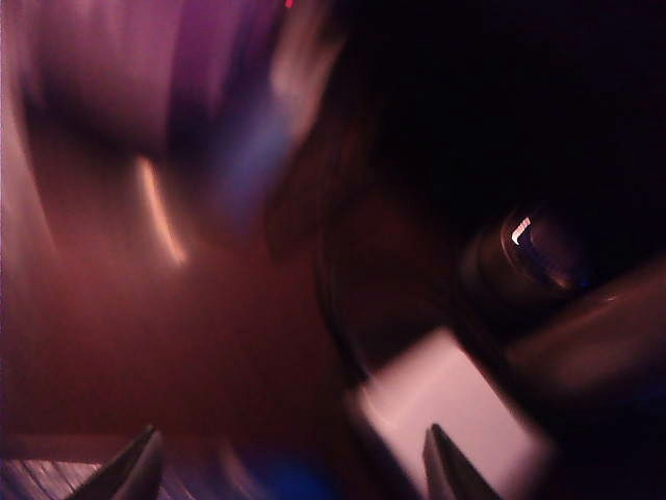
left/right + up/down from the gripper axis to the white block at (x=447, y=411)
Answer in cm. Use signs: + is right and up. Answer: [6.7, -13.2]
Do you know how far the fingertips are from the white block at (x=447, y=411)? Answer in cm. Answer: 18.8
